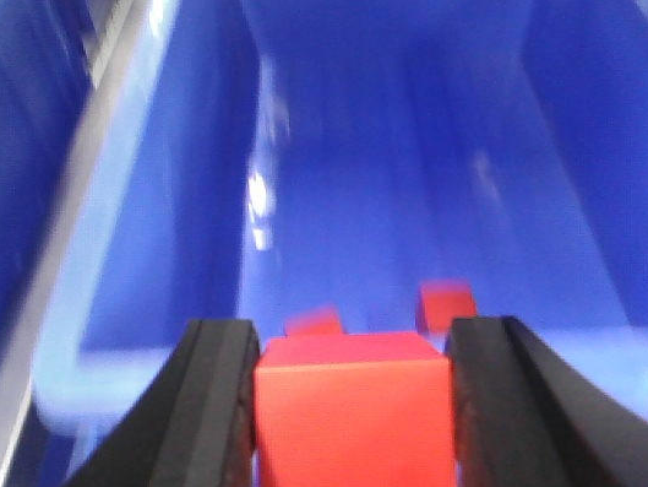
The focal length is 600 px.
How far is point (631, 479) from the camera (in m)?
0.061
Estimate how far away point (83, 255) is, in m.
0.273
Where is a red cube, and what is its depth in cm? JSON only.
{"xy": [355, 414], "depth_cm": 9.6}
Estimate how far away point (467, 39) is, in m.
0.649
